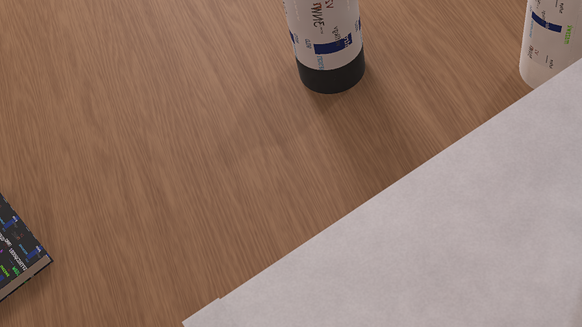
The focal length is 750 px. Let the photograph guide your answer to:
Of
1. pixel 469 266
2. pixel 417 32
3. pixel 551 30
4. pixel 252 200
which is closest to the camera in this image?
pixel 469 266

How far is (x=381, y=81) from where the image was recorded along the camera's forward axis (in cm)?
83.0

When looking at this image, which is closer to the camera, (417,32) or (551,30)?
(551,30)

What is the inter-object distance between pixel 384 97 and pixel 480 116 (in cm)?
10.5

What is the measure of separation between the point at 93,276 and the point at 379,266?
0.577 meters

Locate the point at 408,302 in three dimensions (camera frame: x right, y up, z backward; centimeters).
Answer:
(3.3, -3.9, -21.1)

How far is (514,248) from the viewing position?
215 mm

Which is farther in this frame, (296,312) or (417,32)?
(417,32)

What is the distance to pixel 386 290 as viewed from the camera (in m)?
0.214

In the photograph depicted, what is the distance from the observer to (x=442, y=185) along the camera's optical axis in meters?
0.231

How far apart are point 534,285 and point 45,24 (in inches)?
34.85

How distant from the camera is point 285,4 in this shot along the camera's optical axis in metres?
0.749

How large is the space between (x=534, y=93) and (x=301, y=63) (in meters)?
0.575

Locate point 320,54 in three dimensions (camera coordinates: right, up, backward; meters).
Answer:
(0.031, 0.114, -0.779)

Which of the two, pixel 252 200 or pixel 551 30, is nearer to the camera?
pixel 551 30

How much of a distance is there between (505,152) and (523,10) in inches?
26.61

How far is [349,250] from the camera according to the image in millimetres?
223

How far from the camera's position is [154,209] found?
0.779 m

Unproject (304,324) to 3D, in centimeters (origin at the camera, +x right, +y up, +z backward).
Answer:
(0.4, -4.6, -21.2)

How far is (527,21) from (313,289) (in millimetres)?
598

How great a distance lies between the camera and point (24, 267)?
743mm

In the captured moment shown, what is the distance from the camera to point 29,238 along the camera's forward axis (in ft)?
2.503

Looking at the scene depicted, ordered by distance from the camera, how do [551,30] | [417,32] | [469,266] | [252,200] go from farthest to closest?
[417,32]
[252,200]
[551,30]
[469,266]
